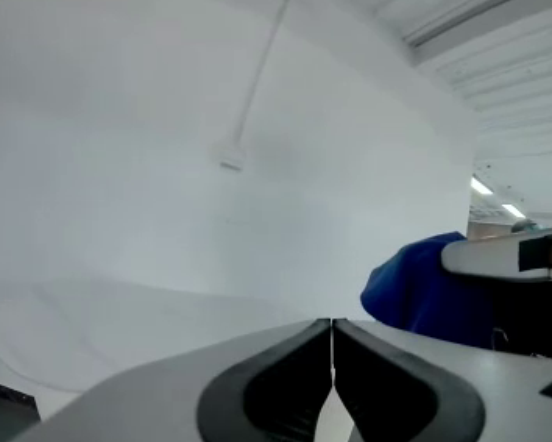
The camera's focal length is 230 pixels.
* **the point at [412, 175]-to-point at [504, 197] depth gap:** 59 inches
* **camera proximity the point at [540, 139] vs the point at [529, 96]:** the point at [529, 96]
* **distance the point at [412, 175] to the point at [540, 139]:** 69 inches
